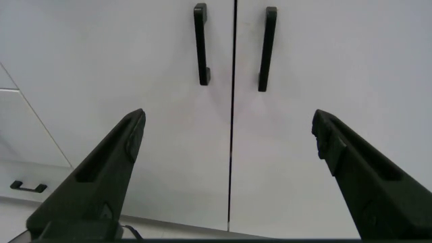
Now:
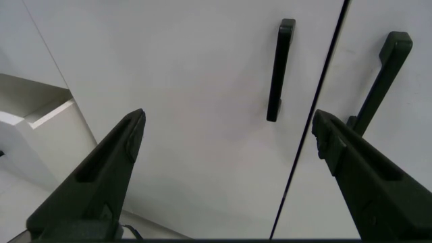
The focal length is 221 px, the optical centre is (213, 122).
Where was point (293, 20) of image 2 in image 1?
[204, 4]
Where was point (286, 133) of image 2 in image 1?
[219, 96]
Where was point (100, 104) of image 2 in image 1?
[53, 98]
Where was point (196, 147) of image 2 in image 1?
[150, 124]
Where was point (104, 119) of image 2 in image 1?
[60, 112]
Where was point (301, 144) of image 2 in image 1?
[232, 104]
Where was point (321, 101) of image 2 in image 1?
[237, 65]
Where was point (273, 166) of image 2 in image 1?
[215, 128]
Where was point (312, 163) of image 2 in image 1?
[243, 118]
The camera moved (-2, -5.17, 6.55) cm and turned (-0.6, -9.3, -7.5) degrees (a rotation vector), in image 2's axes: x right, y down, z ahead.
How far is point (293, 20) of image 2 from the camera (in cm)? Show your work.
Same point in image 1: (204, 4)
Lens distortion: small
Without the rotation = (204, 4) rotated by (0.6, 9.3, 7.5) degrees = (256, 2)
Parallax in x = 256 - 293 = -37 px
Pixels from centre = 256 - 213 = 43 px
Depth = (focal length * move right - pixels from centre * move ahead) / parallax = (221 * (-2) - 43 * 6.55) / (-37) = (-442 - 281.65) / (-37) = -723.65 / (-37) = 19.6 cm
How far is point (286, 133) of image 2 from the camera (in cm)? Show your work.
Same point in image 1: (219, 96)
Lens distortion: small
Without the rotation = (219, 96) rotated by (0.6, 9.3, 7.5) degrees = (259, 97)
Parallax in y = 97 - 133 = -36 px
Pixels from centre = 97 - 122 = -25 px
Depth = (focal length * move down - pixels from centre * move ahead) / parallax = (221 * (-5.17) - (-25) * 6.55) / (-36) = (-1142.57 - (-163.75)) / (-36) = -978.82 / (-36) = 27.2 cm
